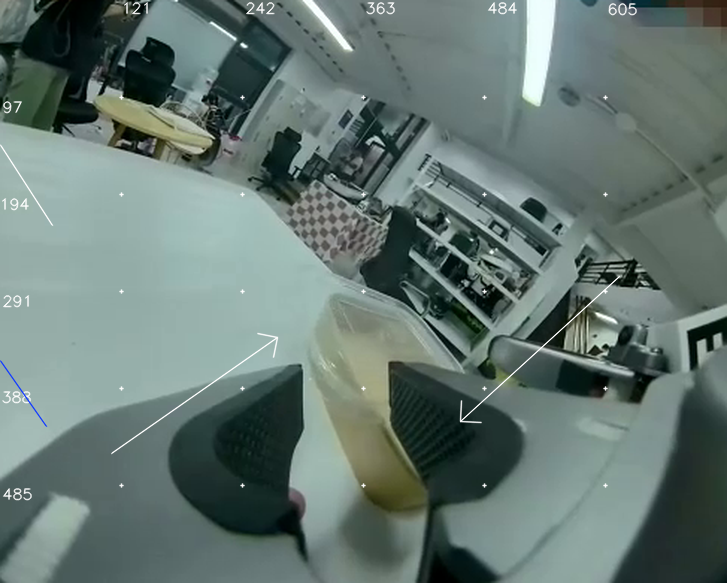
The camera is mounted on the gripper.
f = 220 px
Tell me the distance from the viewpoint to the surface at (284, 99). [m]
3.20 metres
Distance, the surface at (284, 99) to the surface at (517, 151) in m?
4.24 metres
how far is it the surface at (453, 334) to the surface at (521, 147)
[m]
2.99 metres
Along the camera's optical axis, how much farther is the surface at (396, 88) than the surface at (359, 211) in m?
1.40 metres
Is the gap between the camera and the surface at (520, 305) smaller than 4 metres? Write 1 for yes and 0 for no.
1
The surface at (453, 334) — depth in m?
3.04 metres
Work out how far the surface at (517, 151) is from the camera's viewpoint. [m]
2.78 metres
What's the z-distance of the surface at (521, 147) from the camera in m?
2.64 metres
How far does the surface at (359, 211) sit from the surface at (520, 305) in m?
2.35 metres
